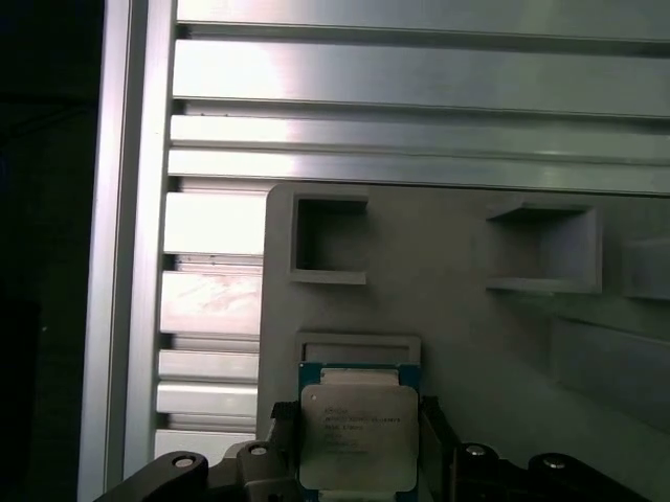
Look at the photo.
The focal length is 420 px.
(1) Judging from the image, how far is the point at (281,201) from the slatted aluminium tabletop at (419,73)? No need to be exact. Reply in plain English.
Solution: The distance of the point at (281,201) from the slatted aluminium tabletop at (419,73) is about 10 cm.
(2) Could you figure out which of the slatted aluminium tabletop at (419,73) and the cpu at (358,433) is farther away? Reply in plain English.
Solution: Of the slatted aluminium tabletop at (419,73) and the cpu at (358,433), the more remote from the camera is the slatted aluminium tabletop.
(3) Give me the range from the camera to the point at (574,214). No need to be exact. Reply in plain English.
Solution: Along the camera's viewing axis, the point at (574,214) is 17 cm out.
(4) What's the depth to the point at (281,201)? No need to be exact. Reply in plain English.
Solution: The z-distance from the camera to the point at (281,201) is 21 cm.
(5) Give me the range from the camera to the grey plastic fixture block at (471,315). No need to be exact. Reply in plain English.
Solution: As far as I can tell, the grey plastic fixture block at (471,315) is 20 cm from the camera.
